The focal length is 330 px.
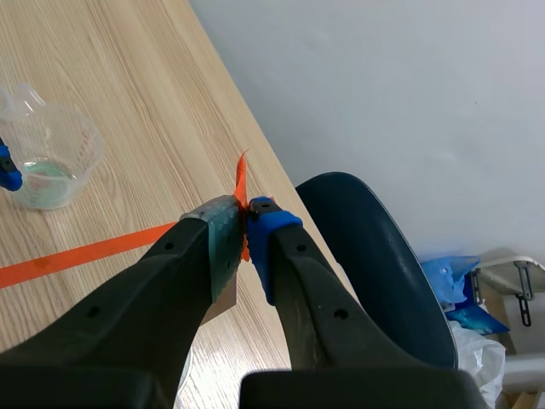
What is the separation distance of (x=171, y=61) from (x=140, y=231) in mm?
346

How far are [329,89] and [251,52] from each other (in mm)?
258

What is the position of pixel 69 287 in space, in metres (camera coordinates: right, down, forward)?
(-0.217, 0.088, 0.343)

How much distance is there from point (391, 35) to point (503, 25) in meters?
0.280

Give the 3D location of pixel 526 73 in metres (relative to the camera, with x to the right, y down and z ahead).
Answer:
(0.716, -0.371, 0.946)

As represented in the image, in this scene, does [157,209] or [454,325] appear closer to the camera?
[157,209]

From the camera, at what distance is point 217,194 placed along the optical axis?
1.692ft

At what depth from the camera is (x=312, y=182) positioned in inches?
25.66

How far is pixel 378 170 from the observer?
130.3cm

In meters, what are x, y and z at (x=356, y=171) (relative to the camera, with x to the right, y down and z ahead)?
(0.309, -0.122, 1.313)

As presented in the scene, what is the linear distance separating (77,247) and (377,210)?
1.582ft

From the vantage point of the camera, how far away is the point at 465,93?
1.008 metres

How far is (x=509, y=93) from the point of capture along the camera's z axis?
99.7 cm

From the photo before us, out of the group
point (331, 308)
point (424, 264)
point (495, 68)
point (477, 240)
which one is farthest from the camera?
point (424, 264)

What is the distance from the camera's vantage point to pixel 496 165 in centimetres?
124.4

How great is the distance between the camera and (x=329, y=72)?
97.7 cm

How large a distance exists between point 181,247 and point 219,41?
3.126 feet

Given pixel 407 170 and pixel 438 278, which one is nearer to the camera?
pixel 407 170

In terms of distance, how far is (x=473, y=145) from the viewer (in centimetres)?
117.2

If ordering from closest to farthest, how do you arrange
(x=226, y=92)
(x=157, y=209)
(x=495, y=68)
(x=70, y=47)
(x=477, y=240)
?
1. (x=157, y=209)
2. (x=70, y=47)
3. (x=226, y=92)
4. (x=495, y=68)
5. (x=477, y=240)

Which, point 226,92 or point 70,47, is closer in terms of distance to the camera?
point 70,47

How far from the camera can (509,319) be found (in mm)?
2166

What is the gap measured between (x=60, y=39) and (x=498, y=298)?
2.616m
